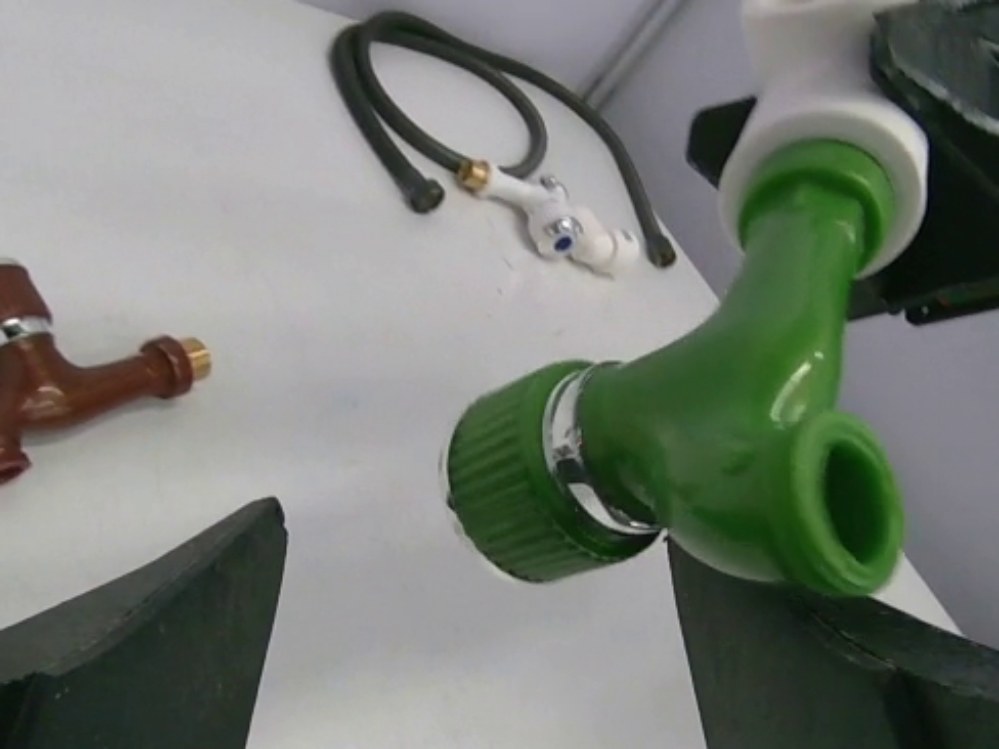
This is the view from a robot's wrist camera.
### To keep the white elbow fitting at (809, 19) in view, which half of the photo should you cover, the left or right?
left

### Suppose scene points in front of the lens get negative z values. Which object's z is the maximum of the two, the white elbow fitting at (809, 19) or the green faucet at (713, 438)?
the green faucet

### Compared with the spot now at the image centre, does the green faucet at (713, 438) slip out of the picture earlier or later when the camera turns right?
later

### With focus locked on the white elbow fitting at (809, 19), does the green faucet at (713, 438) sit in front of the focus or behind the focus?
in front of the focus

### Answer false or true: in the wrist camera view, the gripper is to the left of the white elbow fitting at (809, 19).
true

